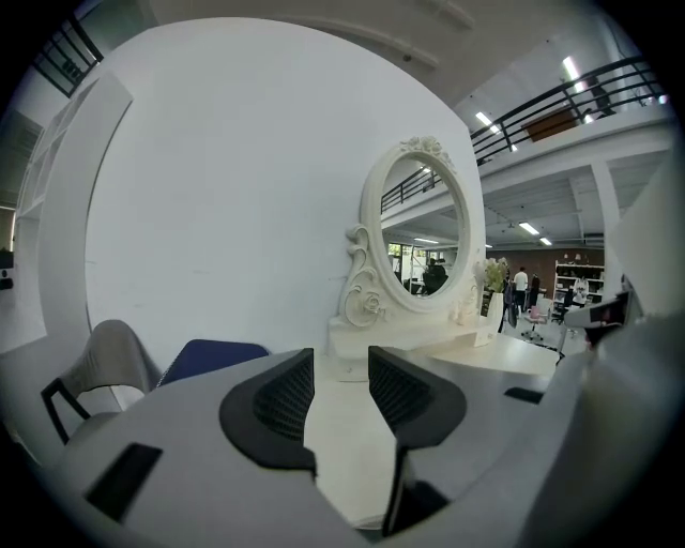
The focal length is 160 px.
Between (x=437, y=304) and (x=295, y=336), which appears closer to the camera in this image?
(x=295, y=336)

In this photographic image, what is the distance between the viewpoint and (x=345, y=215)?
48.6 centimetres

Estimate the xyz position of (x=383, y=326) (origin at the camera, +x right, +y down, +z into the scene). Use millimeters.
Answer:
(141, 178, 499)

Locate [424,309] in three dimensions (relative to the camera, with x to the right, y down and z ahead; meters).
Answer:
(0.295, 0.133, 0.523)

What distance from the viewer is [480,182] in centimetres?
66.9

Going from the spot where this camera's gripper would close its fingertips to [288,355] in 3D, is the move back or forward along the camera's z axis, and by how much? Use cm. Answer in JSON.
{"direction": "back", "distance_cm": 2.4}

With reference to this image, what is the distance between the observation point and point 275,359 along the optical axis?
80 millimetres

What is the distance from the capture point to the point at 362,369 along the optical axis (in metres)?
0.36

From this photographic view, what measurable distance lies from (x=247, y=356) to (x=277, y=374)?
0.45 m

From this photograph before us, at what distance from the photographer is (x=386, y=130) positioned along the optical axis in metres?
0.50

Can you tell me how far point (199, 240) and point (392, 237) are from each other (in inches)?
23.42

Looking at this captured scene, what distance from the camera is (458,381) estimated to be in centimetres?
5.0

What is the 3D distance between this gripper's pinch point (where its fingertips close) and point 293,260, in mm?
384

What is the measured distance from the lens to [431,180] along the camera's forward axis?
55.6 cm

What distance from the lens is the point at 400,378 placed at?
6.6 cm

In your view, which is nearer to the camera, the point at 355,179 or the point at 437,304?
the point at 355,179

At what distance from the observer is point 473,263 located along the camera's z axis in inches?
23.39

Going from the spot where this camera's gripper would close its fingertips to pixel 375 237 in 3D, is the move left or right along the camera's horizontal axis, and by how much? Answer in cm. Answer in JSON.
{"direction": "right", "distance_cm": 9.5}

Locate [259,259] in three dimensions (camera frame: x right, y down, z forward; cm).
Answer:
(-22.9, -3.6, 43.1)

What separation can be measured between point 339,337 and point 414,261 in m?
0.36

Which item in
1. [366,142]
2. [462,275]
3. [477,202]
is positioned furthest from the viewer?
[477,202]

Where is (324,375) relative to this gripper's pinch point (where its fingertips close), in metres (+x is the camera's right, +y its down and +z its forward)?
(-0.049, 0.220, 0.274)

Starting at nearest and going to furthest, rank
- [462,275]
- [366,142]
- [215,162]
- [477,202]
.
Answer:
[215,162], [366,142], [462,275], [477,202]

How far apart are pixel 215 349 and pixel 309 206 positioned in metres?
0.52

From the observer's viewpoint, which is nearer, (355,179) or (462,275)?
(355,179)

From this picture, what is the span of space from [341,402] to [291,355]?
311 millimetres

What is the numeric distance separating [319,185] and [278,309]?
39.5cm
